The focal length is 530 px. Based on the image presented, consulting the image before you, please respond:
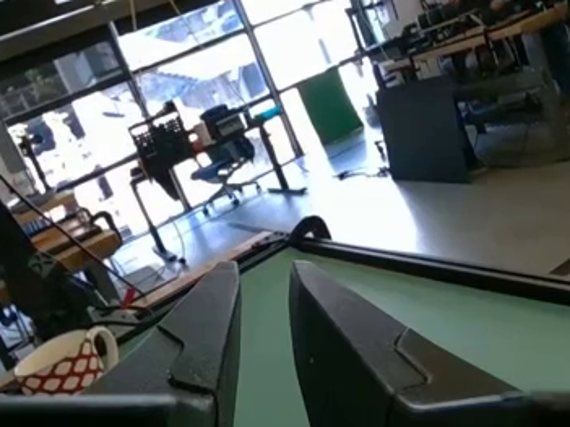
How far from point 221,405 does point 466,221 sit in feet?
8.52

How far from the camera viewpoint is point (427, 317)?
1.790ft

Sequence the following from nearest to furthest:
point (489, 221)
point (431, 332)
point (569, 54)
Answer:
1. point (431, 332)
2. point (489, 221)
3. point (569, 54)

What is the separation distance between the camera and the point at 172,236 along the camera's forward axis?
3.97m

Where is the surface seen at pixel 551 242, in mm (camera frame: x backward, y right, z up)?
(-2093, 992, -108)

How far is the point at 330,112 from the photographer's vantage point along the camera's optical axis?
141.35 inches

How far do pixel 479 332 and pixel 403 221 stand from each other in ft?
7.68

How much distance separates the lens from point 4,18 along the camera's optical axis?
3.46 m

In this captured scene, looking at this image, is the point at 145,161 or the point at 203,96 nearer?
the point at 145,161

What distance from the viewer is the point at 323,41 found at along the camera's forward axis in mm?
4176

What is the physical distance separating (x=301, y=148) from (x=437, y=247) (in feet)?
5.85

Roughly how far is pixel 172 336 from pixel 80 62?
4.07 m

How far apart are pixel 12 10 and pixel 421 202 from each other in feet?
9.92

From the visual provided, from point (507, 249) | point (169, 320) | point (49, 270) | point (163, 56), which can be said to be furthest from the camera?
point (163, 56)

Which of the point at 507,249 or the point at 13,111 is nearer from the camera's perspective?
the point at 507,249

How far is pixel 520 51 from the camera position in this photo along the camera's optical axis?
9.142 ft

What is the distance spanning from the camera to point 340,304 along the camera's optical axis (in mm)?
86

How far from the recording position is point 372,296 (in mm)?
629

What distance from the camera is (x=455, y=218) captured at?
8.542 feet

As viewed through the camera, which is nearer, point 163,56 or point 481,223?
point 481,223

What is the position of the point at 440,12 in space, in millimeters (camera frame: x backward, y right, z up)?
(-3169, 907, 1185)

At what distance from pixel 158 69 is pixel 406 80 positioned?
6.006 ft

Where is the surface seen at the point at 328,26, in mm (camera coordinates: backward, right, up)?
(-4175, 338, 1475)
